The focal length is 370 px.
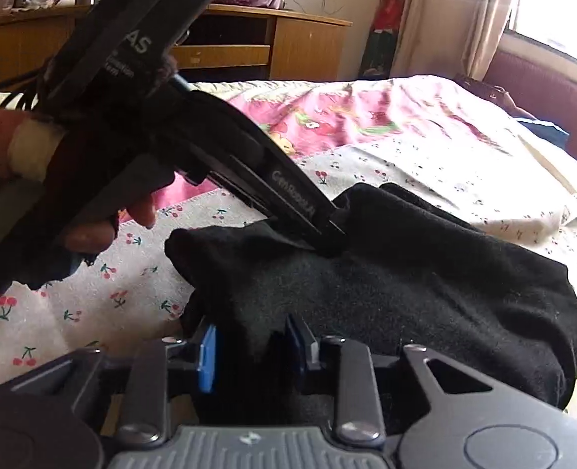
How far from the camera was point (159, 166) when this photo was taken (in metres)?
0.134

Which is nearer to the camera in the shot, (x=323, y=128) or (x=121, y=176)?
(x=121, y=176)

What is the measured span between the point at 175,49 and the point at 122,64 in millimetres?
930

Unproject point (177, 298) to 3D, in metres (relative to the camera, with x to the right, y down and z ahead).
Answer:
(-0.067, 0.039, 0.216)

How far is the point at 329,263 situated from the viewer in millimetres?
186

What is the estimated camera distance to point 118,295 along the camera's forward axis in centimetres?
21.0

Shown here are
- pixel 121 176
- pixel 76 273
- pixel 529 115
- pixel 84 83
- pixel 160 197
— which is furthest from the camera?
pixel 529 115

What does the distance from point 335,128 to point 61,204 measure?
1.555 feet

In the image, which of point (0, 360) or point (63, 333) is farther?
point (63, 333)

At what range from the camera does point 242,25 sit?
41.84 inches

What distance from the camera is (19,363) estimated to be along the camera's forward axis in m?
0.149

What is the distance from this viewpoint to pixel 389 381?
3.27 inches

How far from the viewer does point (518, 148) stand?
0.694 m

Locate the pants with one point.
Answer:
[404,279]

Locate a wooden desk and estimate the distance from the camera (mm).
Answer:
(221, 56), 1001 mm

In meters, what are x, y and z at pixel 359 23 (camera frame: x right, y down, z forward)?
(0.473, -1.297, 2.025)

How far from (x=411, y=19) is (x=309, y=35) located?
113.5 centimetres

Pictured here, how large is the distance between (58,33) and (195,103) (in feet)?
2.909

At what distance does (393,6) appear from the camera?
1960 millimetres
